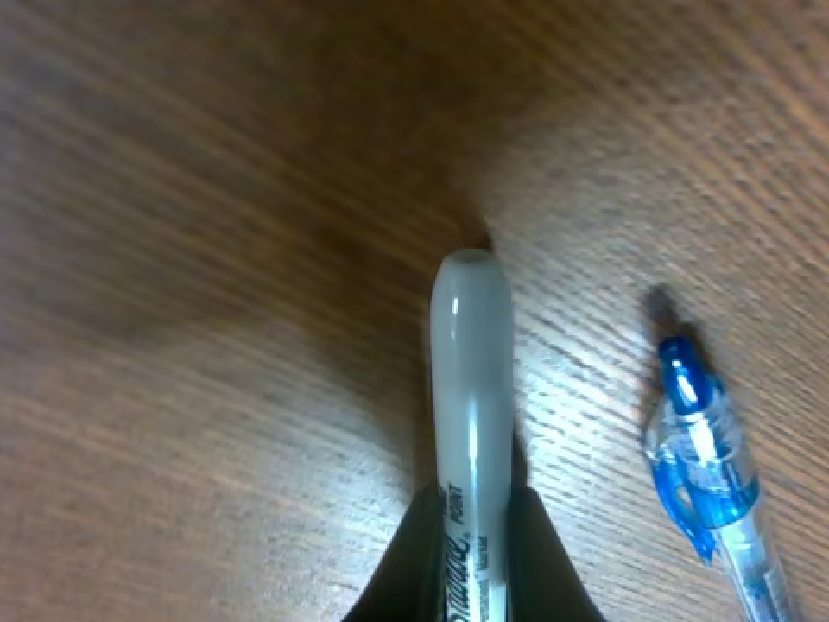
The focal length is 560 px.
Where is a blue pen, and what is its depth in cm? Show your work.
Location: (700, 458)
Endpoints: (663, 501), (755, 471)
Apparent span = sqrt((755 - 663)^2 + (501 - 471)^2) = 97 px
True span ≈ 1.6 cm
Distance = focal length * true span / apparent span = 560 * 1.6 / 97 = 9.2 cm
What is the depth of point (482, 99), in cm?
6.6
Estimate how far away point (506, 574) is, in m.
0.084
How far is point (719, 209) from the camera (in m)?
0.077
